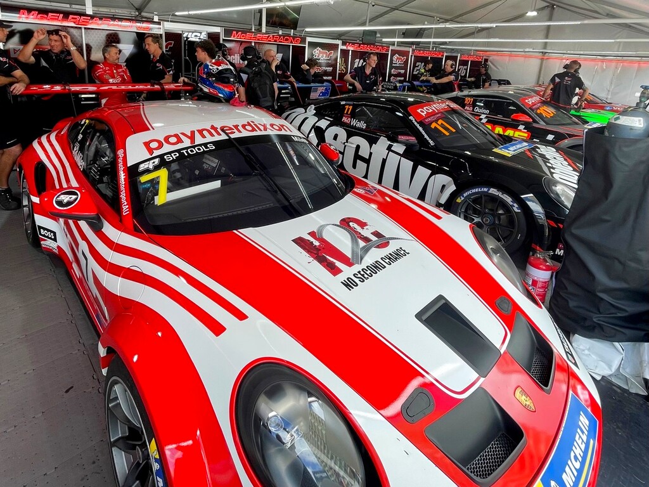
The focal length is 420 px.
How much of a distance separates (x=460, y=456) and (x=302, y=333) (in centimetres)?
53

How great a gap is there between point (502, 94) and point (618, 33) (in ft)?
45.1

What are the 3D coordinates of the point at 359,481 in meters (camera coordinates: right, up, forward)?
(0.08, -0.58, 1.02)

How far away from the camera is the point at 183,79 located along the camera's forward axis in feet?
19.0

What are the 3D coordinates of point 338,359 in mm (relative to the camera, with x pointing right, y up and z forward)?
(38, -325, 1185)

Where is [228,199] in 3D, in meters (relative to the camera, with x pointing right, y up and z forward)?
(-0.43, 0.20, 1.90)

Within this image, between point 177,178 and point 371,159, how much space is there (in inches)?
96.1

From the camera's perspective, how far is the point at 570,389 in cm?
143

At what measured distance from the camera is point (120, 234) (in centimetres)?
175

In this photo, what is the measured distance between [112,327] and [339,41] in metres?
11.8

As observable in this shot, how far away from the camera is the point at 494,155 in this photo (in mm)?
3463

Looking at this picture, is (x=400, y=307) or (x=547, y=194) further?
(x=547, y=194)

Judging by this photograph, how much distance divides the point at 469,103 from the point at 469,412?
623 centimetres

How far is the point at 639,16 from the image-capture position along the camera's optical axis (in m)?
11.1

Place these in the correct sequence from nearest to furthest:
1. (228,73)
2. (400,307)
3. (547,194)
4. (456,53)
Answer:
(400,307), (547,194), (228,73), (456,53)

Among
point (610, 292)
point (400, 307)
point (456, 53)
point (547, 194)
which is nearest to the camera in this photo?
point (400, 307)

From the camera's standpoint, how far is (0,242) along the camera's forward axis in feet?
10.8

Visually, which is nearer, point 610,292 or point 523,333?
point 523,333

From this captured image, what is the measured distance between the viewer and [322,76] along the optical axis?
11914 millimetres

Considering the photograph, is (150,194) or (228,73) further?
(228,73)

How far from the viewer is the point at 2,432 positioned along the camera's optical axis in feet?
5.71

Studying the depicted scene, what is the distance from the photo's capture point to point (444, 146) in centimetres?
367

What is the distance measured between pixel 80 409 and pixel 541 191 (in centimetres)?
316
